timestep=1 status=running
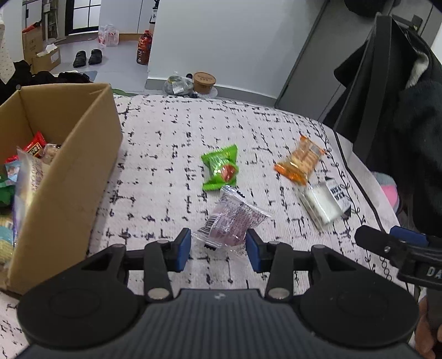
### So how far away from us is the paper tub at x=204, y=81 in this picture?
It's 41.0 inches away.

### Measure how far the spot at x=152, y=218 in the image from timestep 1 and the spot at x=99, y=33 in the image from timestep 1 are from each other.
93.9 inches or so.

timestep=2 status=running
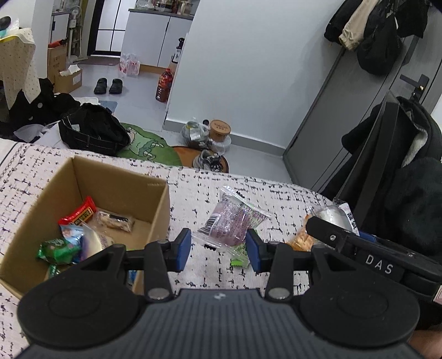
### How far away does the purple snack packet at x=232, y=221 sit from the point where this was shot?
6.1 inches, roughly.

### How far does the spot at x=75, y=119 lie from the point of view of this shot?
Roughly 29.9 inches.

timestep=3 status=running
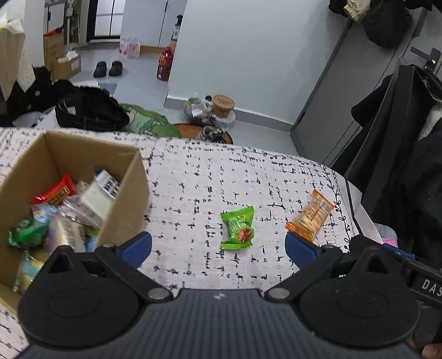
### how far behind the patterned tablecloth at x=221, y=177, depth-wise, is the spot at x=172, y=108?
Just about 35.6 inches.

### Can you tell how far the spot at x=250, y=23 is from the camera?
About 33.7 inches from the camera.

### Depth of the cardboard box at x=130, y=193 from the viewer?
7.3 inches from the camera.

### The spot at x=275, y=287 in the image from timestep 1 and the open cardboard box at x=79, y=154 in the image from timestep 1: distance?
Around 6.0 inches.

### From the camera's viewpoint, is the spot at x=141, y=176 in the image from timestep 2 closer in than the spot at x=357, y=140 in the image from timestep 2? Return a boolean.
true

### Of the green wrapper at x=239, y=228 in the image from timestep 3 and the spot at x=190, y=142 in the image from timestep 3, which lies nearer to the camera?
Looks like the green wrapper at x=239, y=228 in the image from timestep 3.

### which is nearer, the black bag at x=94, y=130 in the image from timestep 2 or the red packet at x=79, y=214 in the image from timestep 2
Should be the red packet.

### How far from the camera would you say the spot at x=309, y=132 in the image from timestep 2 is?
About 49.1 inches from the camera.

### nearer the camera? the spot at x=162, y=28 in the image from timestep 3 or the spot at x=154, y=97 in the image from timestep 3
The spot at x=154, y=97 in the image from timestep 3, I think.

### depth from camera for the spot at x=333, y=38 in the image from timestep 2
About 31.7 inches from the camera.

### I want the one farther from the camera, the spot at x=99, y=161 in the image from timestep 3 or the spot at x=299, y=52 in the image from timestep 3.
The spot at x=299, y=52 in the image from timestep 3, I'd say.

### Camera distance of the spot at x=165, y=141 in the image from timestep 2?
47.1 inches or so.

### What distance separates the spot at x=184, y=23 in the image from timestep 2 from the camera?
Depth: 65.2 inches.

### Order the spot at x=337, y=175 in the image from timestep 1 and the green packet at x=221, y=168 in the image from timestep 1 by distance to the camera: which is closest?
That's the green packet at x=221, y=168 in the image from timestep 1.

